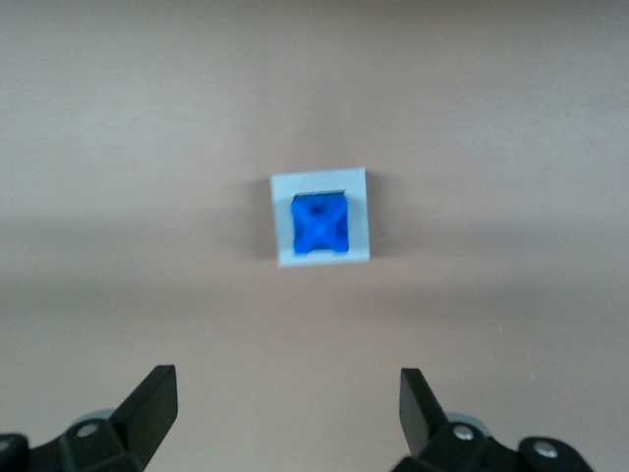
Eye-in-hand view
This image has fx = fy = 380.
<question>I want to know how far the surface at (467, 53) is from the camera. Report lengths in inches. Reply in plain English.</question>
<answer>From the viewpoint of this photo, the surface at (467, 53) is 16.4 inches away.</answer>
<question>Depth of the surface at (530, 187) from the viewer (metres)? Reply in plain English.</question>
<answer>The surface at (530, 187) lies at roughly 0.440 metres from the camera.</answer>
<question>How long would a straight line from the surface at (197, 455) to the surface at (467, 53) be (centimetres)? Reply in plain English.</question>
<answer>The surface at (197, 455) and the surface at (467, 53) sit about 60.7 centimetres from each other.</answer>
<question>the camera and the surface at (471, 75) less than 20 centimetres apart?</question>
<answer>No.</answer>
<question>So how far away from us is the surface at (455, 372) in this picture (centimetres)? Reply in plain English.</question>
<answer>The surface at (455, 372) appears at a camera distance of 48.2 centimetres.</answer>
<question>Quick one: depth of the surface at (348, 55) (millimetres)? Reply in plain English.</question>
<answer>Relative to the camera, the surface at (348, 55) sits at a depth of 419 millimetres.</answer>
